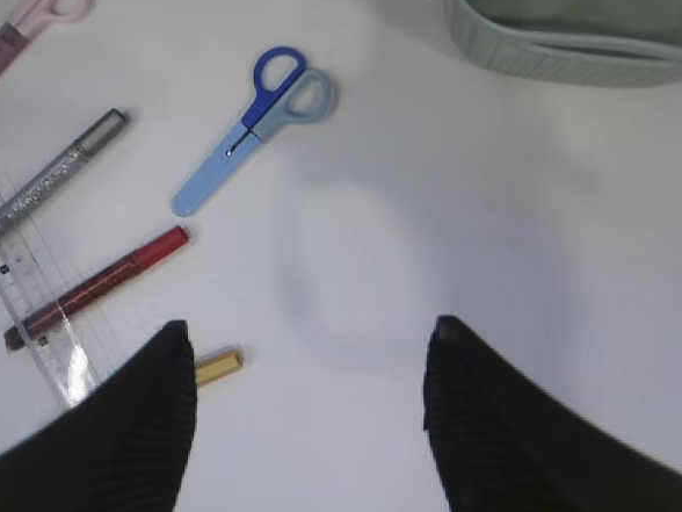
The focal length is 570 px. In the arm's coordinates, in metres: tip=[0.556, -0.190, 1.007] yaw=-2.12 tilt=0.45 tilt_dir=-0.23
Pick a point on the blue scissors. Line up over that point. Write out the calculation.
Blue scissors: at (254, 127)
Spot straight below the gripper: (354, 258)
Gap right in the picture ~ -0.060 m
Gap up in the picture ~ 0.078 m
Picture right, in the arm's axes = (cos(yaw), sin(yaw)) = (cos(-2.12), sin(-2.12)) = (-0.522, -0.853)
Picture up, in the arm's axes = (-sin(yaw), cos(yaw)) = (0.853, -0.522)
Move = gap right * picture right + gap up * picture up = -0.060 * (-0.522, -0.853) + 0.078 * (0.853, -0.522) = (0.098, 0.010) m
Target = tip + move = (0.556, -0.190) + (0.098, 0.010) = (0.654, -0.180) m
Length of the move = sqrt(0.098**2 + 0.010**2) = 0.099 m
Lined up already (within 0.02 m)? 0.099 >= 0.02, so no
